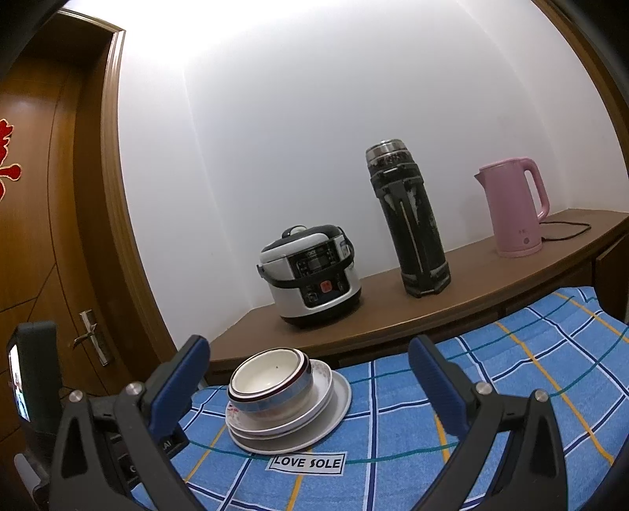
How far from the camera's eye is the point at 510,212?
0.403 meters

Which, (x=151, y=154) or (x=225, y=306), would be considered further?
(x=225, y=306)

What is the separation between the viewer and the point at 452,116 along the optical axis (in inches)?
23.69

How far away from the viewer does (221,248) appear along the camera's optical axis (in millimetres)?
827

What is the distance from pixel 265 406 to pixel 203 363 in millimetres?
196

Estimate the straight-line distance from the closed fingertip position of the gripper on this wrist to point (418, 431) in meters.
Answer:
0.206

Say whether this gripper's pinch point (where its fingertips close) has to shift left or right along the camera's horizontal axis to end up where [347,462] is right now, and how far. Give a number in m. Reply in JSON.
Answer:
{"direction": "right", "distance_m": 0.043}

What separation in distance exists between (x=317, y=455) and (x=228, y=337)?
19.36 inches

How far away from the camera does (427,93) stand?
1.976 ft

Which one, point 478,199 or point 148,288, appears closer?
point 148,288

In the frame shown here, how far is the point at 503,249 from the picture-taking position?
44.5 centimetres

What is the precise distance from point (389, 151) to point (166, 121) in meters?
0.761

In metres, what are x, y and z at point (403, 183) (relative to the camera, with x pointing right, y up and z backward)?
(0.185, 0.165, -0.417)

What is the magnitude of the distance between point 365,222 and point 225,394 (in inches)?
24.92

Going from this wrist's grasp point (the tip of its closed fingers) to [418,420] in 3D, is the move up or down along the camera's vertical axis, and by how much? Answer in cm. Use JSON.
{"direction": "down", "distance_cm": 14.2}

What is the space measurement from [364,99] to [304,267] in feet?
2.100

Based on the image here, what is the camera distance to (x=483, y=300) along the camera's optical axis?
1.134 feet

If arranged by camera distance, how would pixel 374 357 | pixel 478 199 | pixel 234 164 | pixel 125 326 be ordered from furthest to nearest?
pixel 234 164
pixel 478 199
pixel 125 326
pixel 374 357

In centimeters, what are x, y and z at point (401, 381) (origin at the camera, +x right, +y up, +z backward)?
(13.7, -16.3, -30.3)

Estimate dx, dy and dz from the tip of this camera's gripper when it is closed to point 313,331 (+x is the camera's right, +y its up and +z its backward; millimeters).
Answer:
(14, -96, -371)

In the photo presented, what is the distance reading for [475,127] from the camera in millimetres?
585

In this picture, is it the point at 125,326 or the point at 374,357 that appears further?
the point at 125,326

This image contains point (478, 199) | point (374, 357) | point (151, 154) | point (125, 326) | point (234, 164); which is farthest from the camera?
point (234, 164)

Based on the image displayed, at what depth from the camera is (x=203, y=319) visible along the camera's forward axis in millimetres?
644

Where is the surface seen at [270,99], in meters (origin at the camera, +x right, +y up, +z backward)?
(-0.135, 0.632, -0.730)

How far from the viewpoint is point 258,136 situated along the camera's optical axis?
773 mm

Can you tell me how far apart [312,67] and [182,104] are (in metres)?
0.555
